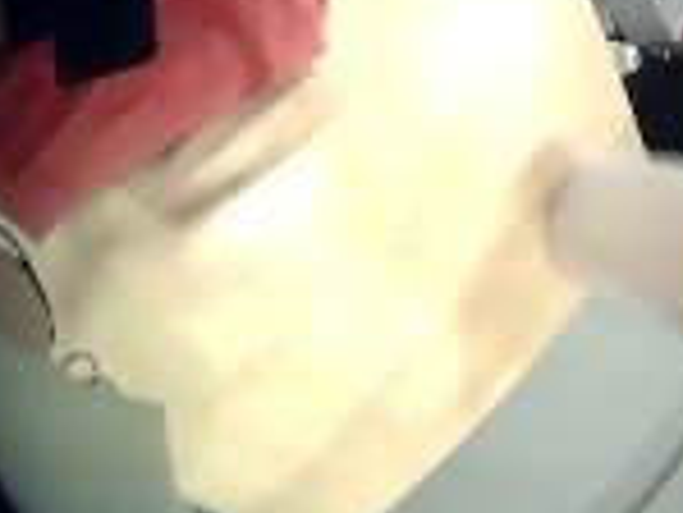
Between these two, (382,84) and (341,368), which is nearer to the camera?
(382,84)

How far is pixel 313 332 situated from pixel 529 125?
0.297m

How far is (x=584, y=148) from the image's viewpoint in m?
0.324

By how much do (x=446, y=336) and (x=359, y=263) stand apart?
5.30 inches

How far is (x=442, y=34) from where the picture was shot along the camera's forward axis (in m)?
0.258

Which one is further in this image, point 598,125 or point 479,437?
point 479,437

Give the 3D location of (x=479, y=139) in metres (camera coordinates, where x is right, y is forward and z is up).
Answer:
(0.125, 0.301, 0.110)

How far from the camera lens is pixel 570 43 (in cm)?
26.9

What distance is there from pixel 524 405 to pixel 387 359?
0.688 m

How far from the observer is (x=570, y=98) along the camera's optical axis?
29.5 centimetres

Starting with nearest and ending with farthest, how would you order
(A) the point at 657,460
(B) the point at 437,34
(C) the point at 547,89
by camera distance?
(B) the point at 437,34 → (C) the point at 547,89 → (A) the point at 657,460

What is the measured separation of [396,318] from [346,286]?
0.063 m

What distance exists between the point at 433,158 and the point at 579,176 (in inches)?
7.06

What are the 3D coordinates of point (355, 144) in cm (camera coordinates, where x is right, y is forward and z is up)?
(0.8, 28.8, 9.1)

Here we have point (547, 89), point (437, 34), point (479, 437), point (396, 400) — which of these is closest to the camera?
point (437, 34)

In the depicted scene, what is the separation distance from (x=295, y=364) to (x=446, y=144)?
0.253 m

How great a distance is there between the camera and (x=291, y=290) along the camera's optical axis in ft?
1.079

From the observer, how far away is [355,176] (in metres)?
0.299

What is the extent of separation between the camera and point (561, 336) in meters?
0.848

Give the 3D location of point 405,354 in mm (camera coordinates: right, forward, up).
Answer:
(61, 378, -105)

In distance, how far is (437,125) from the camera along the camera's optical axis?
291 mm

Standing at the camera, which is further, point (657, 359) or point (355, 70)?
point (657, 359)

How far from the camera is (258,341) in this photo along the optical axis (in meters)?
0.342
